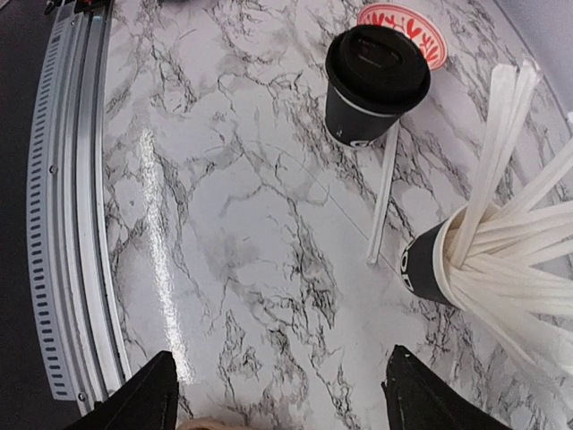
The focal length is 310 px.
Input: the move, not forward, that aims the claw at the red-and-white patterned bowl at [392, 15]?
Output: right by 14.6 cm, up by 17.4 cm
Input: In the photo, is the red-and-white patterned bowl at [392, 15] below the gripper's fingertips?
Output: no
